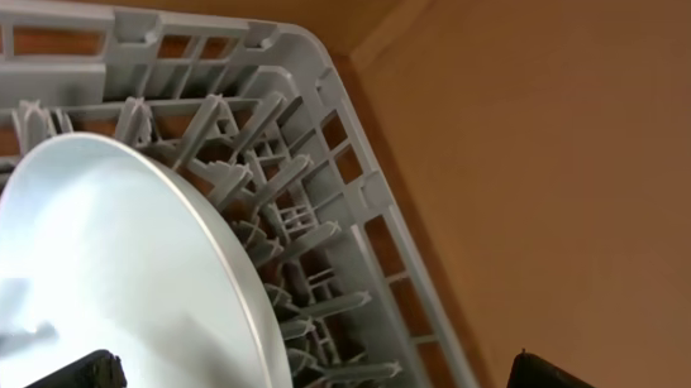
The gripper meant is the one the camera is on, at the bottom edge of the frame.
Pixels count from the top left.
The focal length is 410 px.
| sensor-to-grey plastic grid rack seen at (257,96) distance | 37.1 cm |
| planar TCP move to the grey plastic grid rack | left 5.3 cm; up 2.0 cm |
